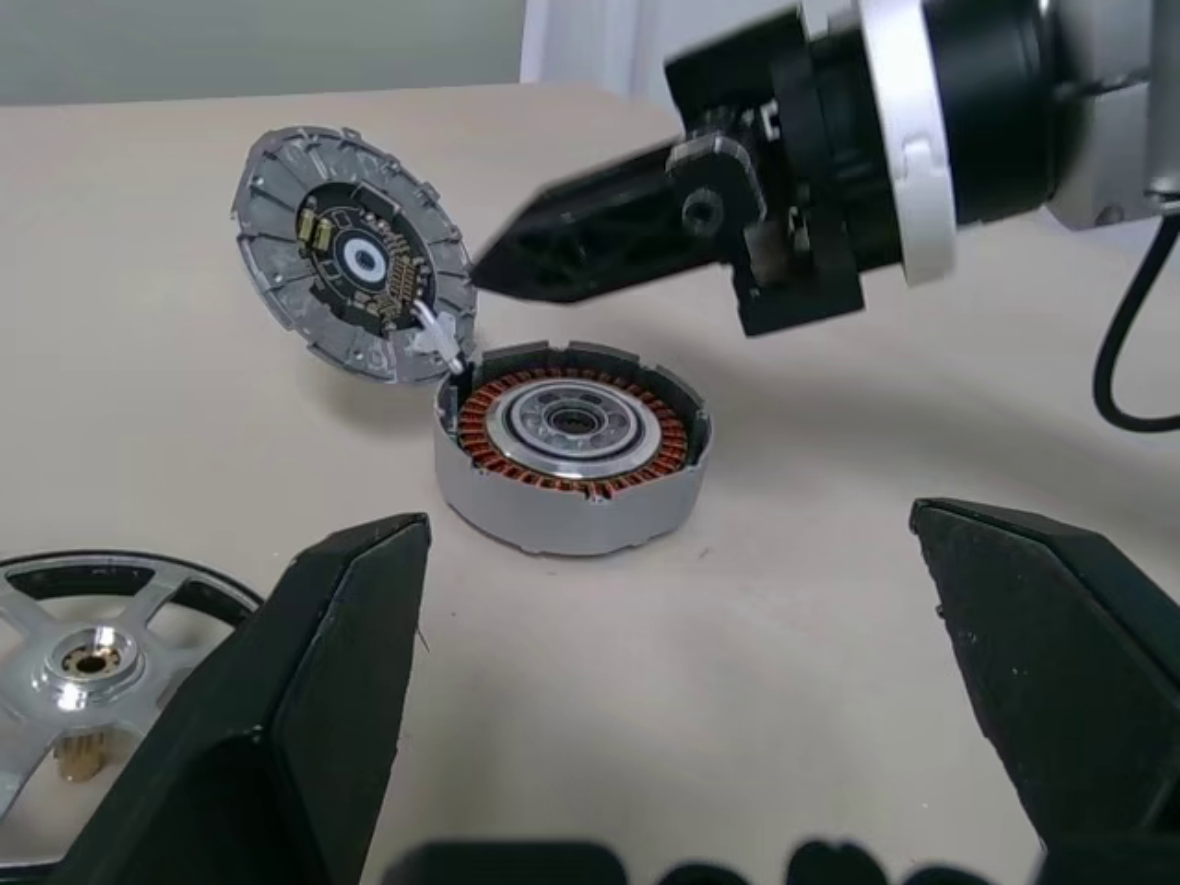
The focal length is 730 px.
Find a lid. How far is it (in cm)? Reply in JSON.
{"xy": [354, 257], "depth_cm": 22.1}
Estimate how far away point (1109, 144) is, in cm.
14.0
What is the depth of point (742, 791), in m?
0.167
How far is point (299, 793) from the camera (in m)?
0.061
